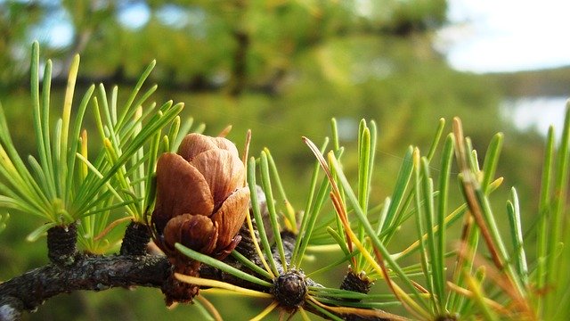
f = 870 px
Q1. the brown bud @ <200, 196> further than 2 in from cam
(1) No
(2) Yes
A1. 2

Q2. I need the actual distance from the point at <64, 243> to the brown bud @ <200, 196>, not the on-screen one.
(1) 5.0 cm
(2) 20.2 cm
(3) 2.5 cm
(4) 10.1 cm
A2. 3

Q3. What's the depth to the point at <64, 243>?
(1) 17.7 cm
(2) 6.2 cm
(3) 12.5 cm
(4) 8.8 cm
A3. 3

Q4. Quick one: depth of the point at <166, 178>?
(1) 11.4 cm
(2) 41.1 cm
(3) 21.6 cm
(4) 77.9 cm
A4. 1

